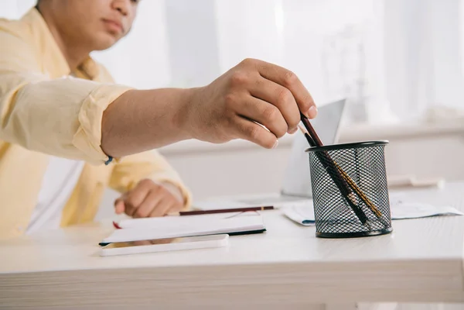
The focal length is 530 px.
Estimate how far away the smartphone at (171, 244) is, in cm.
57.5
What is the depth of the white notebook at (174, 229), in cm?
71.7
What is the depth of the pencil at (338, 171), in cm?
58.5
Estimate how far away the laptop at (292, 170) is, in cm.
128.1
